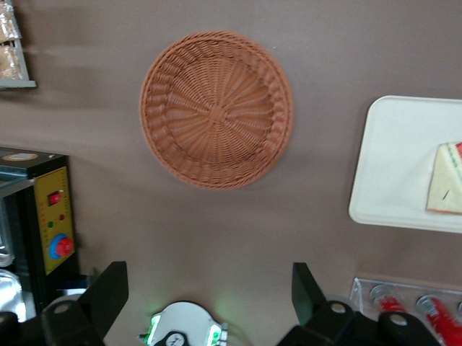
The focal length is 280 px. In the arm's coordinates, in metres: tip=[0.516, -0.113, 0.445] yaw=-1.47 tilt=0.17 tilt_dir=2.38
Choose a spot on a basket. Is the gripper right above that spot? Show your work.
Basket: at (216, 108)
Where the gripper would land: (252, 145)
Gap right in the picture ≈ -0.075 m
Gap up in the picture ≈ 0.074 m
Picture right, in the arm's axes = (cos(yaw), sin(yaw)) = (cos(-1.47), sin(-1.47)) = (0.101, -0.995)
Picture up, in the arm's axes = (-sin(yaw), cos(yaw)) = (0.995, 0.101)
Move = gap right × picture right + gap up × picture up = -0.075 × (0.101, -0.995) + 0.074 × (0.995, 0.101) = (0.066, 0.082) m
Target = tip + move = (0.516, -0.113) + (0.066, 0.082) = (0.582, -0.031) m
Length of the move = √(0.066² + 0.082²) = 0.105 m
Lined up (within 0.02 m)? 0.105 ≥ 0.02, so no
